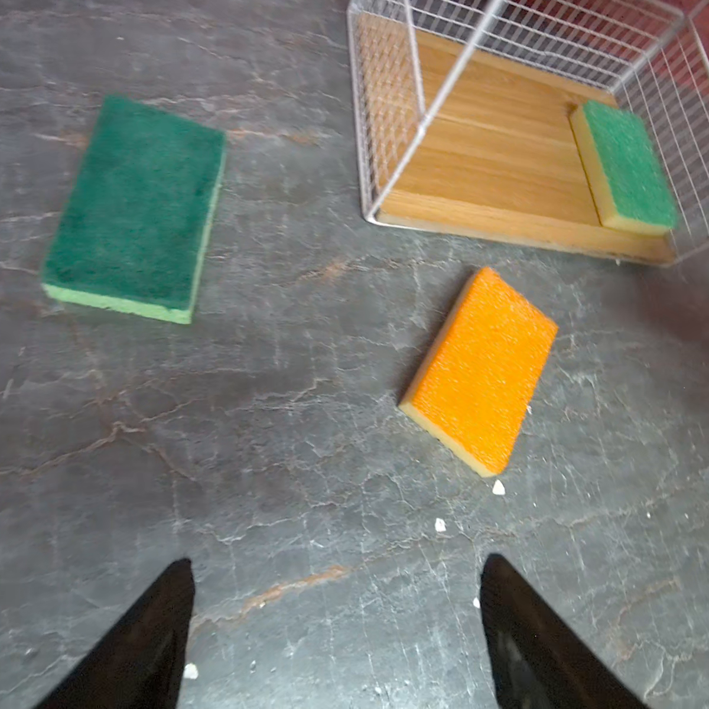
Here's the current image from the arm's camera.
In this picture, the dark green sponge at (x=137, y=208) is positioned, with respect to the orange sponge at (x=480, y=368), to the left.
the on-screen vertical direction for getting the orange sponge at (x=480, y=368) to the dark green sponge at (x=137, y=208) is up
